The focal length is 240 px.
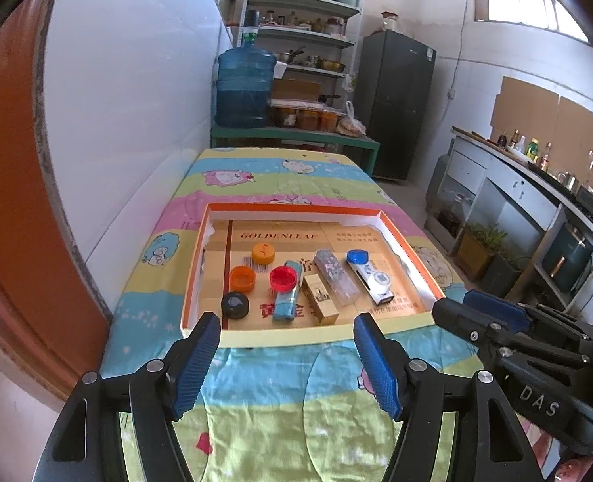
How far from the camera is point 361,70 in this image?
1.831m

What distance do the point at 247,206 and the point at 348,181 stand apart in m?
0.338

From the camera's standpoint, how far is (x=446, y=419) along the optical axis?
0.533ft

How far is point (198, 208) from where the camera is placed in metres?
0.404

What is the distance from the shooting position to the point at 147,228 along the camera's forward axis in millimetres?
327

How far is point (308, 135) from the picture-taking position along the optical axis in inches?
41.85

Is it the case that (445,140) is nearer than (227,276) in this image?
No

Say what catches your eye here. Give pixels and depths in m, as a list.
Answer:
- shallow orange-rimmed tray [310,208]: 0.401 m

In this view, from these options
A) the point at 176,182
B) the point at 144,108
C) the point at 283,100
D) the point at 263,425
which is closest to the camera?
the point at 263,425

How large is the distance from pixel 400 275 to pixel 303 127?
3.239 ft

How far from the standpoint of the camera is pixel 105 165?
0.195 m

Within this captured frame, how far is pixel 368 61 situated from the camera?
170.7 cm

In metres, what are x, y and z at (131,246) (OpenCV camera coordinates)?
(-0.217, 0.005, 0.268)

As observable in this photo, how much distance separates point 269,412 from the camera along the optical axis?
0.551 ft

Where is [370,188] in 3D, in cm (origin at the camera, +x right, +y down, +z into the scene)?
(19.2, -13.7, 60.8)

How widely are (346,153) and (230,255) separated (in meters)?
2.449

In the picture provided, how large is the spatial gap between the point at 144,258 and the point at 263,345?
206 millimetres

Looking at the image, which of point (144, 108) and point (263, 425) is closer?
point (263, 425)
